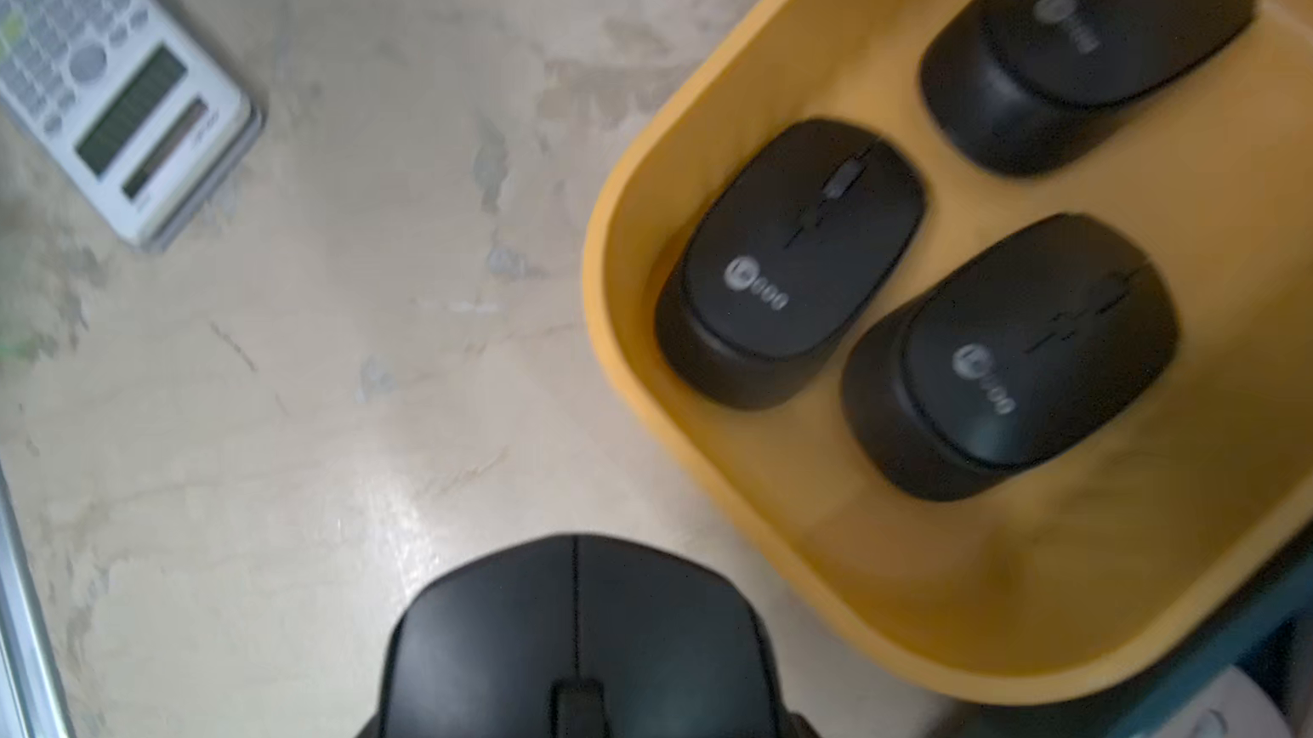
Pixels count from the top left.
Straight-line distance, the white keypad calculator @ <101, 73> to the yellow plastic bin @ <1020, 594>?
~39.7 centimeters

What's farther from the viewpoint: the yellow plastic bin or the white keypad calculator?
the white keypad calculator

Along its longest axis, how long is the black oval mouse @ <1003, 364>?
~9.5 centimeters

